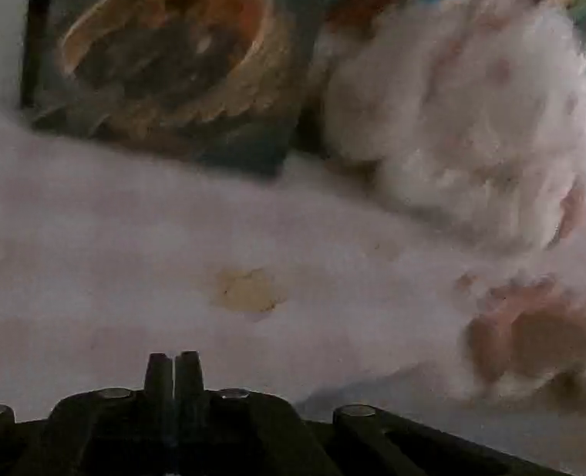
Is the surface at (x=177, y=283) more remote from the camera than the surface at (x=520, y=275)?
no
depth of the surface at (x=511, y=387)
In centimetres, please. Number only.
29.7
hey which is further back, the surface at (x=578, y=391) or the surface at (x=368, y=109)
surface at (x=368, y=109)
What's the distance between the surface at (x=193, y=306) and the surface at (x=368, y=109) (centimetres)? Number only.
19.7
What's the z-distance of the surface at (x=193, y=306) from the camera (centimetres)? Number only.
26.4
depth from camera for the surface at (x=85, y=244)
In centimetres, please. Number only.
27.2
